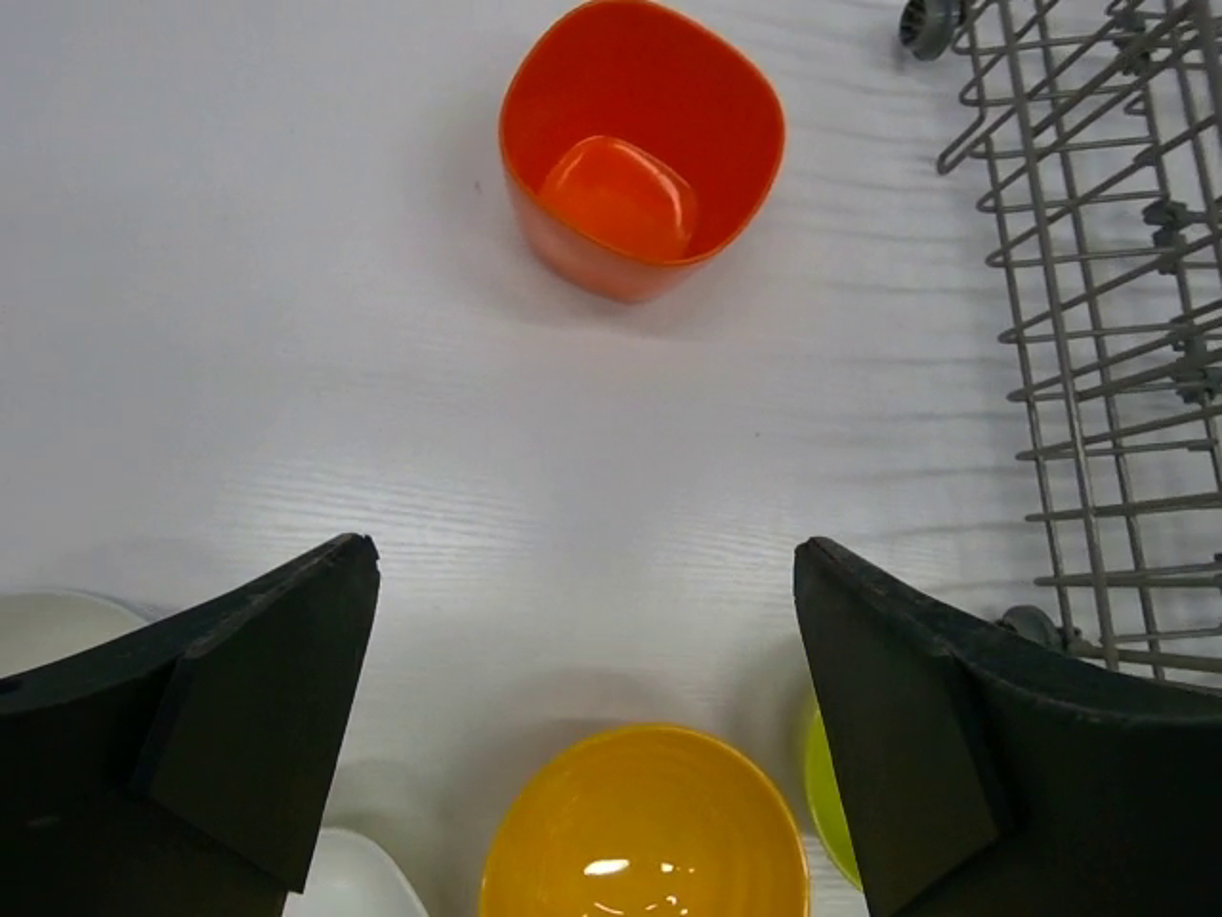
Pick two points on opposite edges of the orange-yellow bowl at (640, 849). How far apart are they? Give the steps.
True span: about 11.3 cm
Edges: (503, 820), (795, 820)
Apparent span = 795 - 503 = 292 px
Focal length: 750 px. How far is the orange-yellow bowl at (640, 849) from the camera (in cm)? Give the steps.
Depth = focal length * true span / apparent span = 750 * 11.3 / 292 = 29.0 cm
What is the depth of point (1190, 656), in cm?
35.1
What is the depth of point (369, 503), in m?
0.327
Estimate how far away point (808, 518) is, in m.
0.359
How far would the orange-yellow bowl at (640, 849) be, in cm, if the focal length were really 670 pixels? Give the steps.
Depth = focal length * true span / apparent span = 670 * 11.3 / 292 = 25.9 cm
